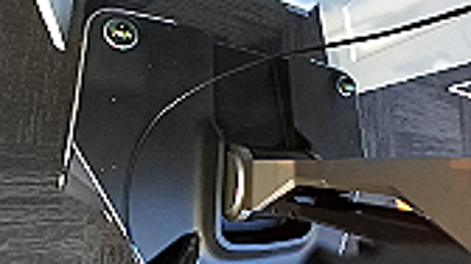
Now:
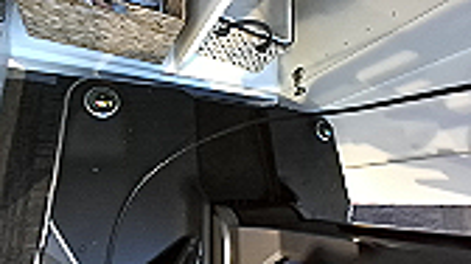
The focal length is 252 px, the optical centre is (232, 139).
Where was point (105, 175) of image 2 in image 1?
[123, 106]
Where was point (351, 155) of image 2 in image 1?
hidden
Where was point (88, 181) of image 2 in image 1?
[107, 109]
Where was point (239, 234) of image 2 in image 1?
[253, 166]
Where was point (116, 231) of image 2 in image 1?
[134, 159]
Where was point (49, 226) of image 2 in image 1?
[71, 147]
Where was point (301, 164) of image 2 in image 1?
[319, 117]
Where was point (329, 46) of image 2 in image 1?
out of view
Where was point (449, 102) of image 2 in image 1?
out of view
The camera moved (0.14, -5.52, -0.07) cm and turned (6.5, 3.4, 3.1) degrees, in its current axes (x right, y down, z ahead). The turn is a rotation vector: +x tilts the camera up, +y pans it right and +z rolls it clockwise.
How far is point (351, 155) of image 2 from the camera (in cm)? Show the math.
Same point in image 1: hidden, so can't triangulate
Depth by eye: about 72.5 cm
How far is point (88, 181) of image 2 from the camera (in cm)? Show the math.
Same point in image 1: (107, 109)
Lens distortion: small
Without the rotation = (107, 109) rotated by (-6.5, -3.4, -3.1) degrees = (88, 145)
Parallax in y = 145 - 181 = -36 px
Pixels from centre = 145 - 139 = 6 px
Depth = (focal length * move down - pixels from centre * move ahead) / parallax = (252 * (-5.52) - 6 * (-0.07)) / (-36) = (-1391.04 - (-0.42)) / (-36) = -1390.62 / (-36) = 38.6 cm
